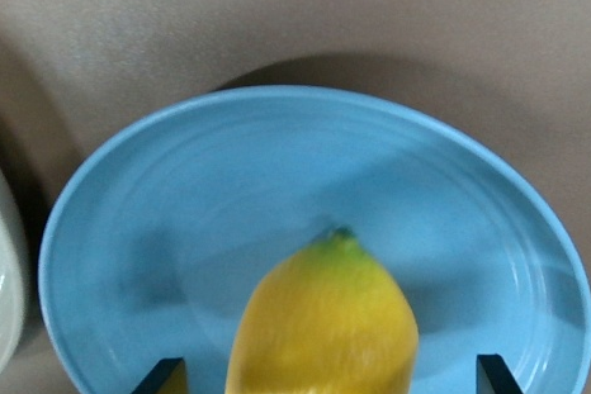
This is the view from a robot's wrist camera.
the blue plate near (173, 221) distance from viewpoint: 190 millimetres.
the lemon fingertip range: 12 millimetres.
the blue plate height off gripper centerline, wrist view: 42 millimetres up.
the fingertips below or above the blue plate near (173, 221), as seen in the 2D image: Below.
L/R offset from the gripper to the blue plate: 64 millimetres left.
